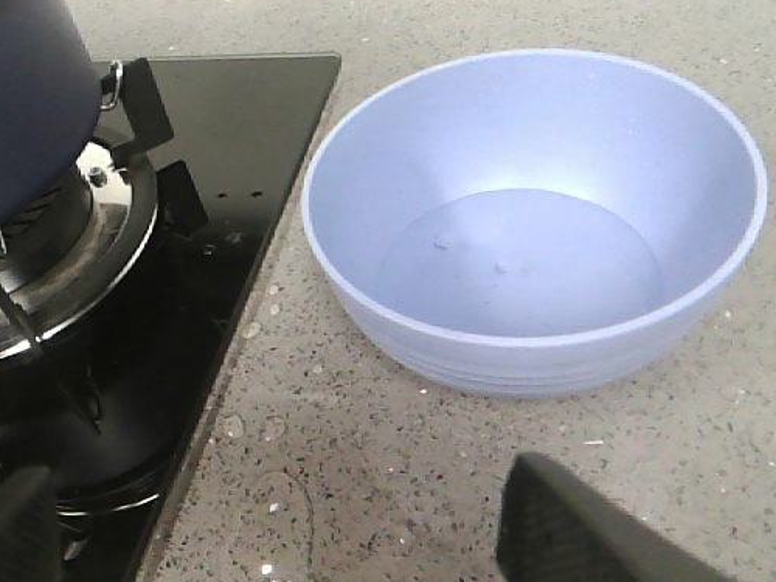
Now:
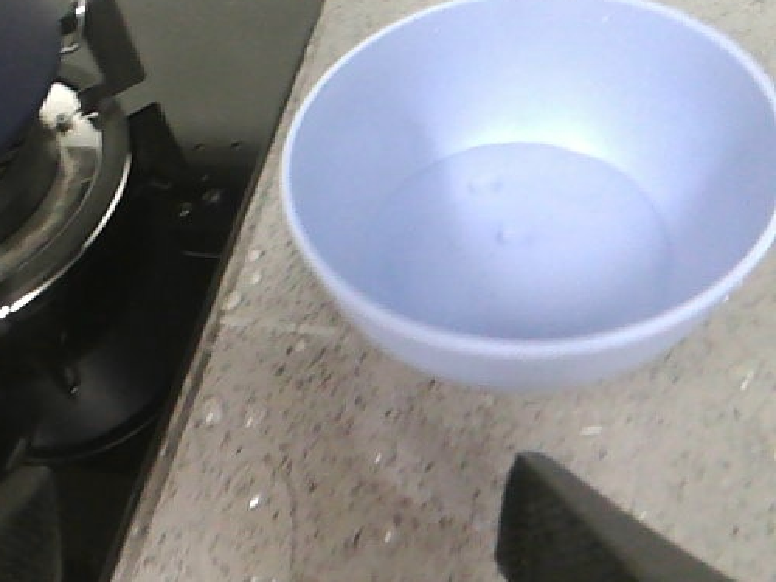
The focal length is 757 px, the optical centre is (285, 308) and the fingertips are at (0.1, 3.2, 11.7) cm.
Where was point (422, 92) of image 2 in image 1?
[429, 140]
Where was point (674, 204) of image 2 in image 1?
[662, 236]
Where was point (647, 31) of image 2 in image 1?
[631, 85]
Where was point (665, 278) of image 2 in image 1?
[657, 299]
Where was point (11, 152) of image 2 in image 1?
[50, 197]
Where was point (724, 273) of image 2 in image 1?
[712, 272]
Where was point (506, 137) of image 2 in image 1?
[506, 184]
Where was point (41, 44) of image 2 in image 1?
[85, 96]
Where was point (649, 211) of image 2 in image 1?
[641, 244]
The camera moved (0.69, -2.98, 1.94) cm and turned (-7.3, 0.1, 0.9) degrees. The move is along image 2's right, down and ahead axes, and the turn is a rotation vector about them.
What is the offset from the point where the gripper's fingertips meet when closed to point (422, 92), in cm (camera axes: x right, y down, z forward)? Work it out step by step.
Match in image 1: (429, 140)
Lens distortion: small
With the camera's turn undone = (429, 140) rotated by (7.3, -0.1, -0.9) degrees = (430, 33)
Disparity in y = 33 − 92 = -59 px
Pixels from centre = 33 − 308 = -275 px
Depth = (focal length × move down − pixels from centre × move ahead) / disparity = (757 × (-2.98) − (-275) × 1.94) / (-59) = (-2255.86 − (-533.5)) / (-59) = -1722.36 / (-59) = 29.2 cm
Right of the camera = (x − centre x) × depth / focal length = (422 − 285) × 29.2 / 757 = 5.3 cm
Down from the camera = (y − centre y) × depth / focal length = (92 − 308) × 29.2 / 757 = -8.3 cm
Offset = (right, down, depth) − fingertips = (5.3, -8.3, 29.2) − (0.1, 3.2, 11.7) = (5.2, -11.5, 17.5) cm
Between the fingers? no
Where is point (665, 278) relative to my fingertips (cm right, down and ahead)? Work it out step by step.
Match in image 1: (657, 299)
Lens distortion: small
With the camera's turn undone = (657, 299) rotated by (7.3, -0.1, -0.9) degrees = (658, 196)
Disparity in y = 196 − 278 = -82 px
Pixels from centre = 196 − 308 = -112 px
Depth = (focal length × move down − pixels from centre × move ahead) / disparity = (757 × (-2.98) − (-112) × 1.94) / (-82) = (-2255.86 − (-217.28)) / (-82) = -2038.58 / (-82) = 24.9 cm
Right of the camera = (x − centre x) × depth / focal length = (665 − 285) × 24.9 / 757 = 12.5 cm
Down from the camera = (y − centre y) × depth / focal length = (278 − 308) × 24.9 / 757 = -1.0 cm
Offset = (right, down, depth) − fingertips = (12.5, -1.0, 24.9) − (0.1, 3.2, 11.7) = (12.4, -4.2, 13.2) cm
Between the fingers? no
